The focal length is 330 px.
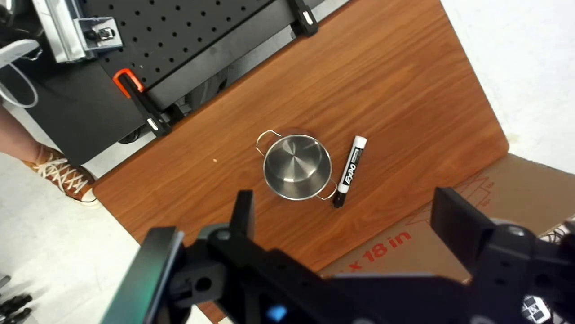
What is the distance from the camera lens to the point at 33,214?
1.33 meters

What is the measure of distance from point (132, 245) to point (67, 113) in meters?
1.03

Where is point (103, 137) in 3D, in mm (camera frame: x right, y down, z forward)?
(-287, -40, 516)

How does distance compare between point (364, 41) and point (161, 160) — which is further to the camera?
point (161, 160)

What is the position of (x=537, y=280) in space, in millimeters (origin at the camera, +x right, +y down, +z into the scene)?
(86, 40, 113)

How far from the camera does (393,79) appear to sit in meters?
0.49

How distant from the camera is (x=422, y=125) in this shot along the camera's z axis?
0.52 metres

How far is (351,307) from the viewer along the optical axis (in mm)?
74

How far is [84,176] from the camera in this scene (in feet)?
3.34

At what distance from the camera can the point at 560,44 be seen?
1110 millimetres

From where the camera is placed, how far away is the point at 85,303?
145.2 centimetres

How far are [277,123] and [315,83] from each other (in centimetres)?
8.2

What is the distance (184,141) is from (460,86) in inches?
16.92

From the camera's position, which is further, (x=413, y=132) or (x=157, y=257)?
(x=413, y=132)

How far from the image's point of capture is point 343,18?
46.3 centimetres

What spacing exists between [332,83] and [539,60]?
104.2cm

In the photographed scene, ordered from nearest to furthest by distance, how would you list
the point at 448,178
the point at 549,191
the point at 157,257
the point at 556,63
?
the point at 157,257
the point at 549,191
the point at 448,178
the point at 556,63

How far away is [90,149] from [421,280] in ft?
1.81

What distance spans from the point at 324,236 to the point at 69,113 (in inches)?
17.53

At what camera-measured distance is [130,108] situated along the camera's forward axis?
50.4 centimetres

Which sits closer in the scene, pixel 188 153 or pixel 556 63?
pixel 188 153

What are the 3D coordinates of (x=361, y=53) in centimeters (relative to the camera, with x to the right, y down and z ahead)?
(10.9, -15.9, 48.0)

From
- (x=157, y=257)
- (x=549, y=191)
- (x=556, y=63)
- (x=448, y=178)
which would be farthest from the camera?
(x=556, y=63)
